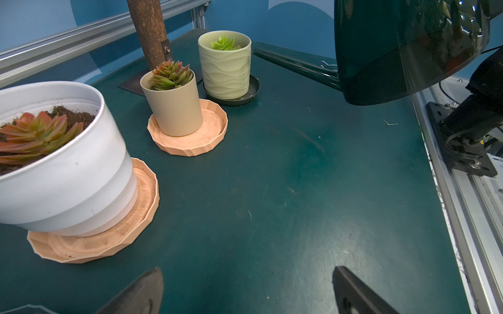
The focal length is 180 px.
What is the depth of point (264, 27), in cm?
60.4
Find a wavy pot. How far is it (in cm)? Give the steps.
Pixel: (224, 64)
Edges: (201, 65), (250, 65)
Span in pixels = 250 − 201 = 49 px
Real span ≈ 9.8 cm
Distance from the camera = focal length × real span / span in pixels = 180 × 9.8 / 49 = 36.0 cm
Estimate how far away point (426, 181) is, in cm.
29.1
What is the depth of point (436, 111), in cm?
39.3
